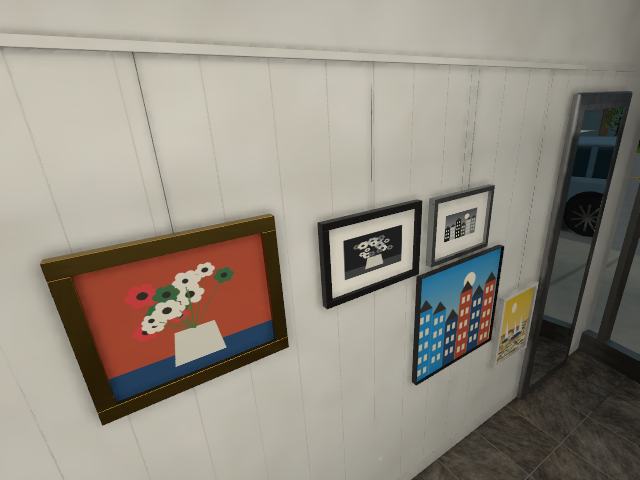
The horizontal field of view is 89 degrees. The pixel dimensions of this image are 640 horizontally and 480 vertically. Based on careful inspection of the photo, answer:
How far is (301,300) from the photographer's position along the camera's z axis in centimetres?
128.1

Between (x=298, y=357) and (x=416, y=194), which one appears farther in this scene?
(x=416, y=194)

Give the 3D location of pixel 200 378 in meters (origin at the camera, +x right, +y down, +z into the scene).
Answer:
(-0.403, 0.467, 1.099)

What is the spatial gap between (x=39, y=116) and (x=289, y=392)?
1233 mm

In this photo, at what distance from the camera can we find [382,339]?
160.3 centimetres

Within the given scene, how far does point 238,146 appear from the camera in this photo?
3.277 ft

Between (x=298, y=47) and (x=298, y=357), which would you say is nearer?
(x=298, y=47)

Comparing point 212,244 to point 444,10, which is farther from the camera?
point 444,10

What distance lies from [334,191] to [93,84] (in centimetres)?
76.8

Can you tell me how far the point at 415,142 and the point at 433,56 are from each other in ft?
1.09

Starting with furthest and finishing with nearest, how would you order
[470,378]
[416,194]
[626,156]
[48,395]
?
[626,156] > [470,378] > [416,194] > [48,395]

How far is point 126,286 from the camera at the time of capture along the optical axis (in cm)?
92.1

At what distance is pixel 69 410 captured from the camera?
94.9 centimetres

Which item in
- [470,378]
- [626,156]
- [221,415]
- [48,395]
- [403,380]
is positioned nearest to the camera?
[48,395]

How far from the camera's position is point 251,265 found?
1105mm

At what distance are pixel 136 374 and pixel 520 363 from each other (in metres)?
2.71

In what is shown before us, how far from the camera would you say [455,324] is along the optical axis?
1876mm

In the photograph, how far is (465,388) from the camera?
7.199 ft

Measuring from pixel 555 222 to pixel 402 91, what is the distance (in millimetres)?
1568

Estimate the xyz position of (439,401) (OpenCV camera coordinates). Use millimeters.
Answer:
(754, 1019, 2058)

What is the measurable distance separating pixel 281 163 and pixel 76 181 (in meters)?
0.56

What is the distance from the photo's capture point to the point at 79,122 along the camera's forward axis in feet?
2.59

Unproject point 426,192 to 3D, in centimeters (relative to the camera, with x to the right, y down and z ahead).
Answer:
(48.6, -21.7, 148.7)
